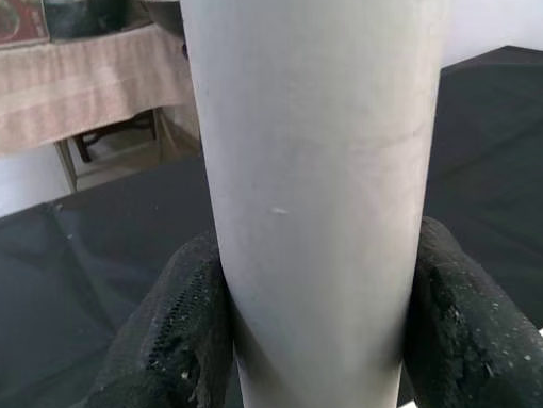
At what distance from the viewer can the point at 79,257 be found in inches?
13.74

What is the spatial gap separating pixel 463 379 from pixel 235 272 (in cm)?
3.7

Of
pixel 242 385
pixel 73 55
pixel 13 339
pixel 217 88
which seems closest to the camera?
pixel 217 88

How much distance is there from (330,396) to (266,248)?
0.105ft

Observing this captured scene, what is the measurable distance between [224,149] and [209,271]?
2.4 cm

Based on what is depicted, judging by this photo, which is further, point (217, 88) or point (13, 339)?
point (13, 339)

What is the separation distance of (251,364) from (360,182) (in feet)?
0.137

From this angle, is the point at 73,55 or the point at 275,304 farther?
the point at 73,55

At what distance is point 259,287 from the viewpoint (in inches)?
2.64

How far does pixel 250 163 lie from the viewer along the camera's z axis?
0.190 feet

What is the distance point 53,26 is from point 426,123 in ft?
3.607

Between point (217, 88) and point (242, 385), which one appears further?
point (242, 385)

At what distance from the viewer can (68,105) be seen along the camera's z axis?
1.020 m

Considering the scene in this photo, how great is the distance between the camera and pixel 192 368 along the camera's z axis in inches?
2.38

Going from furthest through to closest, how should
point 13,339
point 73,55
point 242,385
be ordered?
point 73,55 > point 13,339 > point 242,385

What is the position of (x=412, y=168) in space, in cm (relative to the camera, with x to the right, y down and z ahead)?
(2.0, -0.5, 6.0)

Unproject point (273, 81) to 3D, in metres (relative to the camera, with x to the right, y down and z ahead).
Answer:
(0.000, -0.015, 0.053)

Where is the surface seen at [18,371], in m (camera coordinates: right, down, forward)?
(-0.158, 0.105, 0.273)

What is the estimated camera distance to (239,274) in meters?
0.069

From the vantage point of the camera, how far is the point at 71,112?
3.373ft

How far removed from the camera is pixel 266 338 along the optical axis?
7.2cm

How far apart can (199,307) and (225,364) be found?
0.60 inches

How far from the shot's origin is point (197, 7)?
2.19 inches
